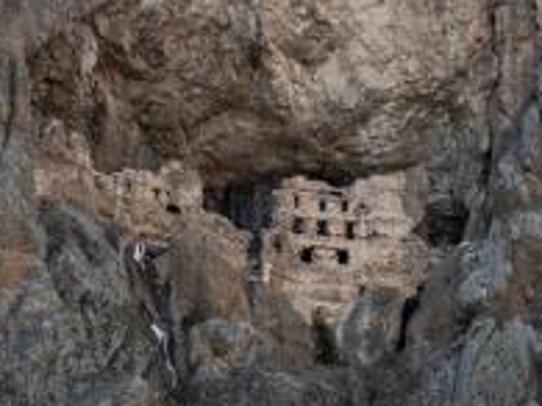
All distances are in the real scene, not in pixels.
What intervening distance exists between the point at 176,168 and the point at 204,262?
18.6 feet

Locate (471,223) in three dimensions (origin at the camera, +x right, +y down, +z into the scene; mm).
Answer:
(7188, 749, 47309)

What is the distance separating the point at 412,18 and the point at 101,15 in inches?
469

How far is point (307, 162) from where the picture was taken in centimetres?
5181

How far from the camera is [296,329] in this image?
4414 centimetres

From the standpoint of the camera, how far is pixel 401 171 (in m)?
51.2

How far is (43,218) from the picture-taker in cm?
3980

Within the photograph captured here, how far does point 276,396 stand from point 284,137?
14152 millimetres

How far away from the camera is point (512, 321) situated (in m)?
41.8

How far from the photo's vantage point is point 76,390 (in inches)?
1343

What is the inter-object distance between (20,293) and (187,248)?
28.1ft

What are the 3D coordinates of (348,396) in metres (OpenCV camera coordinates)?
(2.49, 6.19, 42.11)

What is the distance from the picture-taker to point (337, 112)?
4964 centimetres

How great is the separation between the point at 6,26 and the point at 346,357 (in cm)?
1574

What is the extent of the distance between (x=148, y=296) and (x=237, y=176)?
11185 millimetres

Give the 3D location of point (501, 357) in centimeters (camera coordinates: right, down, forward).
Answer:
(716, 479, 4087)

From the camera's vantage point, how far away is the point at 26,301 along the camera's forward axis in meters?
35.1

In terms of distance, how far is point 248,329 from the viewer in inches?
1605
